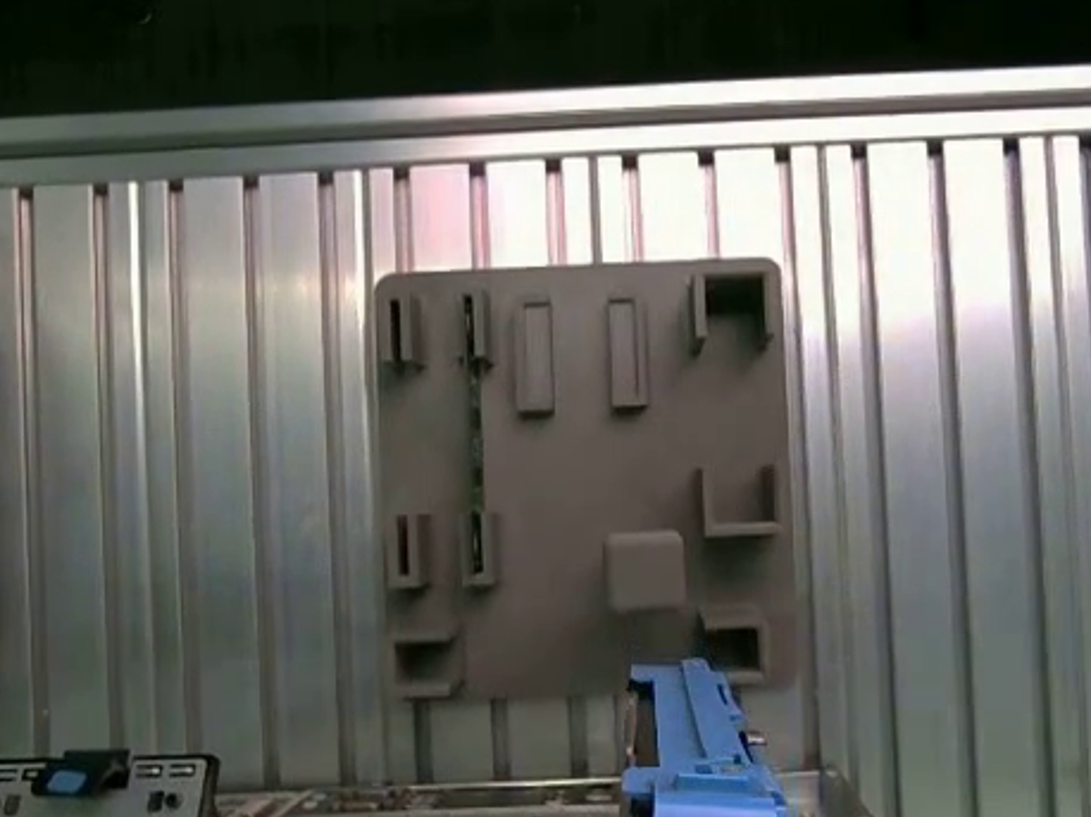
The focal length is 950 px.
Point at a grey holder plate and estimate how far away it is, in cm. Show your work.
Position in the image: (584, 420)
Edges: (574, 266), (596, 692)
Span in pixels = sqrt((596 - 574)**2 + (692 - 266)**2) = 427 px
Physical span ~ 21.5 cm
Depth = focal length * physical span / span in pixels = 950 * 21.5 / 427 = 47.8 cm
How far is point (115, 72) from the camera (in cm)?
130.6
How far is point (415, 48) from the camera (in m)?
1.31
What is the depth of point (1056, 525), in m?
0.48
